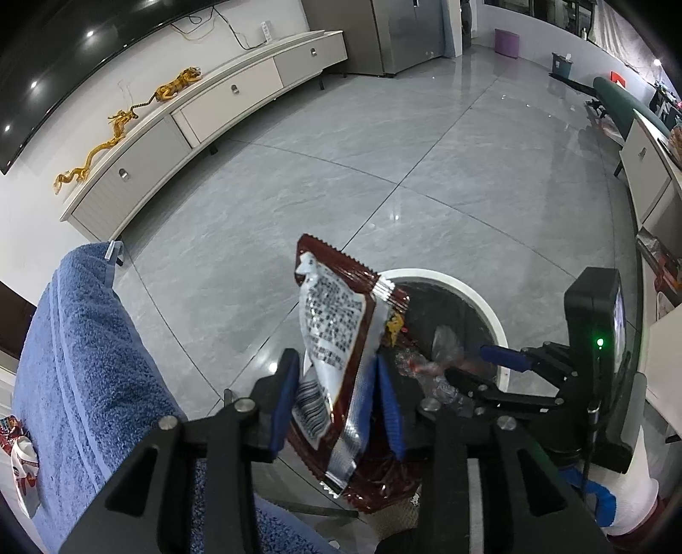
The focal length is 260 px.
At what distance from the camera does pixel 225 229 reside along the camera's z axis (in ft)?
2.78

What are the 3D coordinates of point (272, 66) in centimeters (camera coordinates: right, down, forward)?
(-34.8, -116.1, 97.7)

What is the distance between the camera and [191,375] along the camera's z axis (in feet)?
2.02

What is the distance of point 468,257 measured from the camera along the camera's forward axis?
63.4 centimetres

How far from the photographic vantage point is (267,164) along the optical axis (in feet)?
3.26

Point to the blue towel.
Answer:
(81, 362)

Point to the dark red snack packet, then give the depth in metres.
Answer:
(341, 341), 0.114 metres

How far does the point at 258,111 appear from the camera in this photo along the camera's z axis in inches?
52.35

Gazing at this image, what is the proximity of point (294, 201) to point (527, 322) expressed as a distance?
0.79 meters

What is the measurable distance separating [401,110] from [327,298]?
1.30 metres

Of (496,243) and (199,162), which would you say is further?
(199,162)

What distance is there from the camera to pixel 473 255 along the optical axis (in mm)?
633

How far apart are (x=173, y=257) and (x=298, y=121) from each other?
0.90 meters

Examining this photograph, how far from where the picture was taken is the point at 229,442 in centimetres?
6.2

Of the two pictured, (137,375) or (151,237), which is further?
(151,237)

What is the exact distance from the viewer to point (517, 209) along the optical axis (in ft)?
2.22

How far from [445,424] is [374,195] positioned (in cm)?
79.6

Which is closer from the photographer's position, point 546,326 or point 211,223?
point 546,326

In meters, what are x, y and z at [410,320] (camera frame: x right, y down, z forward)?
(0.120, 0.055, 0.421)
